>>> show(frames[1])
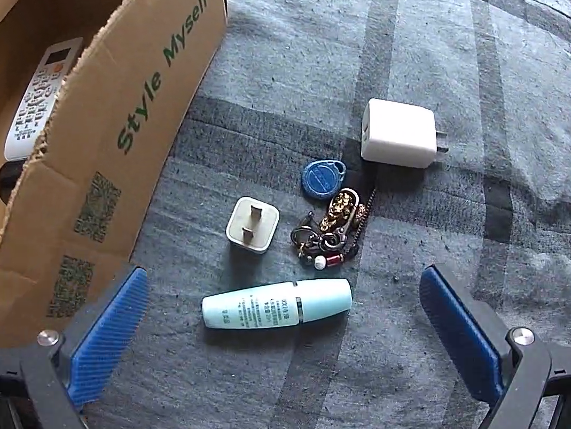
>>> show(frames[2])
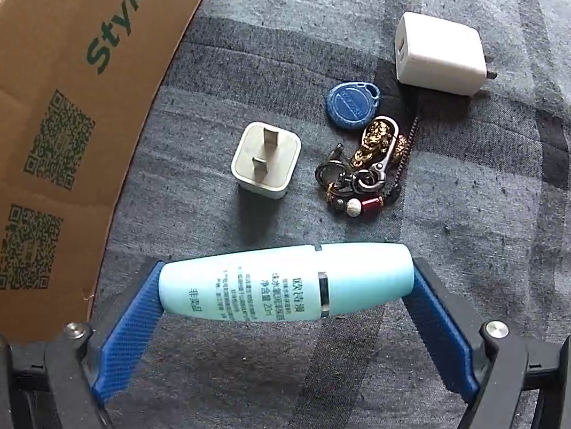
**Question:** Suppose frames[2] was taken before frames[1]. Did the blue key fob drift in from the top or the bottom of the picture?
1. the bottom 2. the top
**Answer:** 2.

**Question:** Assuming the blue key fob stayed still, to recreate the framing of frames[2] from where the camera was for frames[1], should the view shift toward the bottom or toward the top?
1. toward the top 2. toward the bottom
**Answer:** 2.

